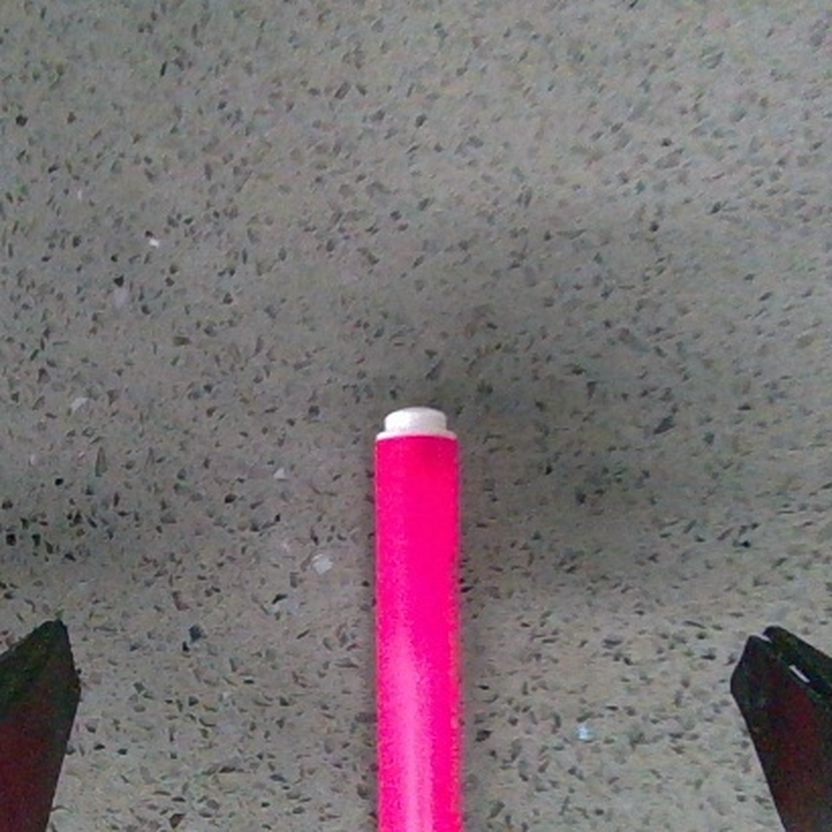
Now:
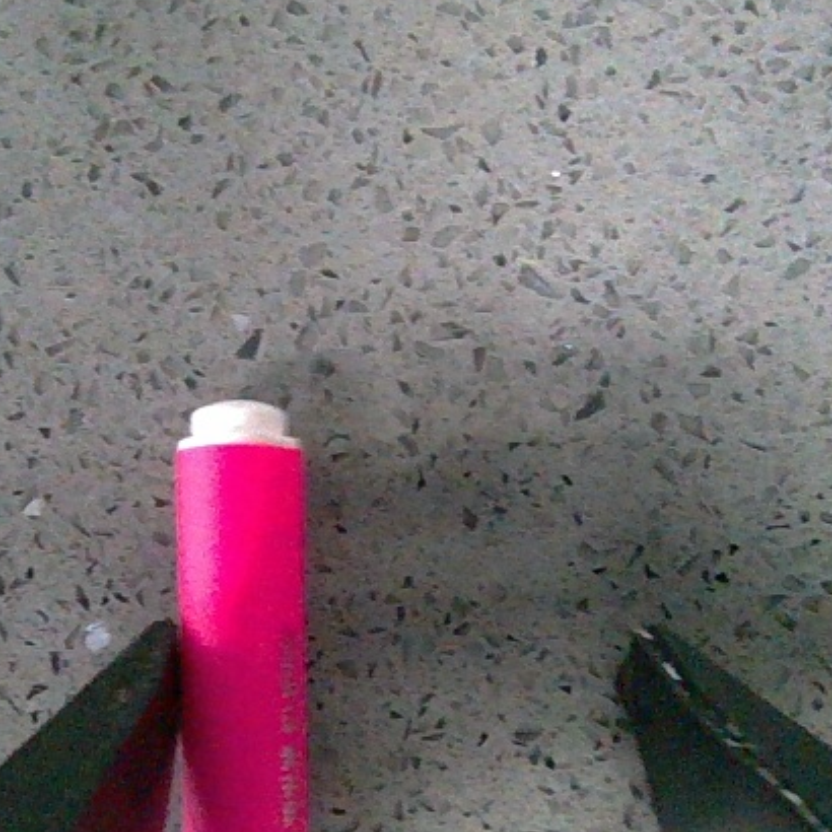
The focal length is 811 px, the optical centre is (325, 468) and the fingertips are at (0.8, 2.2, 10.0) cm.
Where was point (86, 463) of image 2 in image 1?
[319, 445]
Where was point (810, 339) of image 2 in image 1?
[812, 389]
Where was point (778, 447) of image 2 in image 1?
[787, 459]
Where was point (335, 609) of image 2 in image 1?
[487, 552]
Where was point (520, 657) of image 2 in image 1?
[610, 590]
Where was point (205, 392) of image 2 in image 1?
[404, 401]
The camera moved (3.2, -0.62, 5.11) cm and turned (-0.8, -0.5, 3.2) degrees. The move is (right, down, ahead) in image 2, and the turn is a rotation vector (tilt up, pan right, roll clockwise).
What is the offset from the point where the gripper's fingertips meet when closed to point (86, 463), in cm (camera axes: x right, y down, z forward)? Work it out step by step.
In image 1: (319, 445)
Lens distortion: small
With the camera's turn undone = (319, 445) rotated by (0.8, 0.5, -3.2) degrees = (324, 434)
Disparity in x = 324 - 86 = 238 px
Pixels from centre = 324 - 325 = -1 px
Depth = (focal length * move right - pixels from centre * move ahead) / disparity = (811 * 3.2 - (-1) * 5.11) / 238 = (2595.2 - (-5.11)) / 238 = 2600.31 / 238 = 10.9 cm
Right of the camera = (x - centre x) * depth / focal length = (86 - 325) * 10.9 / 811 = -3.2 cm
Down from the camera = (y - centre y) * depth / focal length = (463 - 468) * 10.9 / 811 = -0.1 cm
Offset = (right, down, depth) - fingertips = (-3.2, -0.1, 10.9) - (0.8, 2.2, 10.0) = (-4.0, -2.3, 0.9) cm
Would the fingertips close on that exact spot? no
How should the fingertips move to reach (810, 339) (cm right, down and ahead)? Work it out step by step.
In image 1: (812, 389)
Lens distortion: small, but the shift is too small to rely on once the turn is undone
Depth ≈ 10.4 cm
Right of the camera = (x - centre x) * depth / focal length = (810 - 325) * 10.4 / 811 = 6.2 cm
Down from the camera = (y - centre y) * depth / focal length = (339 - 468) * 10.4 / 811 = -1.7 cm
Offset = (right, down, depth) - fingertips = (6.2, -1.7, 10.4) - (0.8, 2.2, 10.0) = (5.4, -3.9, 0.4) cm
Would the fingertips close on that exact spot? no
